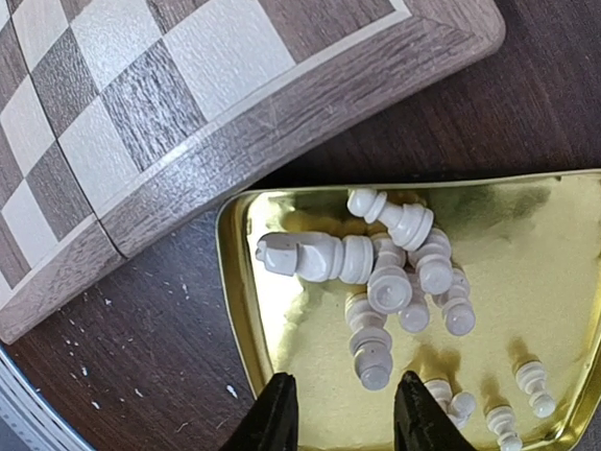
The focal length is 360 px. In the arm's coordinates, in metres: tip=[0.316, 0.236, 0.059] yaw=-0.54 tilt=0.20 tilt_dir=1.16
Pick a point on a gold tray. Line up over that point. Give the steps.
Gold tray: at (550, 246)
Spot straight below the gripper: (346, 345)
Error right in the picture: about 0.085 m
Error up in the picture: about 0.024 m
Picture right, in the arm's axes = (cos(yaw), sin(yaw)) = (cos(-0.54), sin(-0.54)) = (0.858, -0.514)
Picture up, in the arm's axes = (-sin(yaw), cos(yaw)) = (0.514, 0.858)
Move = error right * picture right + error up * picture up = 0.085 * (0.858, -0.514) + 0.024 * (0.514, 0.858) = (0.085, -0.023) m
Goal = tip + move = (0.316, 0.236) + (0.085, -0.023) = (0.401, 0.213) m
Distance to move = sqrt(0.085^2 + (-0.023)^2) = 0.088 m
Lined up to begin with (within 0.02 m)? 0.088 >= 0.02, so no
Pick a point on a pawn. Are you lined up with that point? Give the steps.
Pawn: at (409, 221)
Spot straight below the gripper: (346, 345)
Error right in the picture: about 0.021 m
Error up in the picture: about 0.041 m
Picture right, in the arm's axes = (cos(yaw), sin(yaw)) = (cos(-0.54), sin(-0.54)) = (0.858, -0.514)
Picture up, in the arm's axes = (-sin(yaw), cos(yaw)) = (0.514, 0.858)
Move = error right * picture right + error up * picture up = 0.021 * (0.858, -0.514) + 0.041 * (0.514, 0.858) = (0.039, 0.024) m
Goal = tip + move = (0.316, 0.236) + (0.039, 0.024) = (0.355, 0.260) m
Distance to move = sqrt(0.039^2 + 0.024^2) = 0.046 m
Lined up (within 0.02 m)? 0.046 >= 0.02, so no
